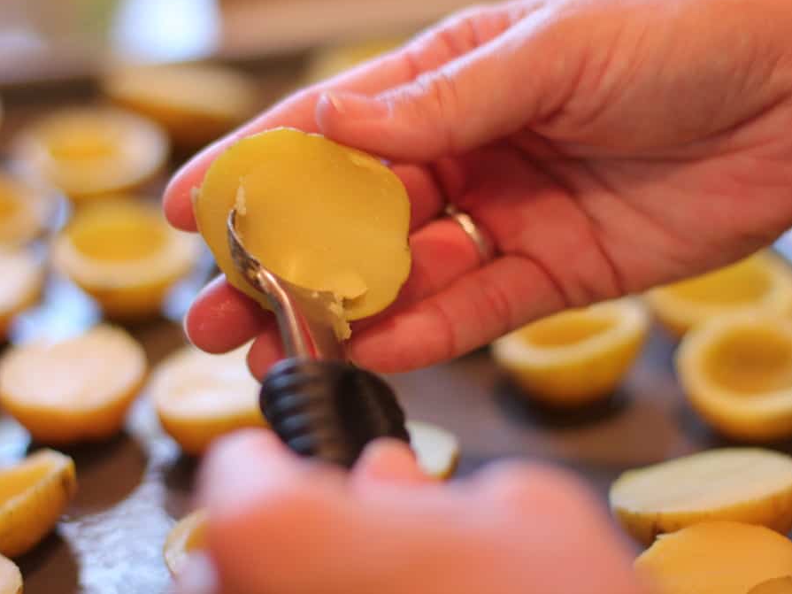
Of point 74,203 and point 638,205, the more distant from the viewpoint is point 74,203.
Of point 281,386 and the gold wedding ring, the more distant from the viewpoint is the gold wedding ring.
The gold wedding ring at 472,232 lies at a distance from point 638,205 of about 4.1 cm.
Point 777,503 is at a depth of 32.4 cm.
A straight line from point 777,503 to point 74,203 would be 26.1 cm long.
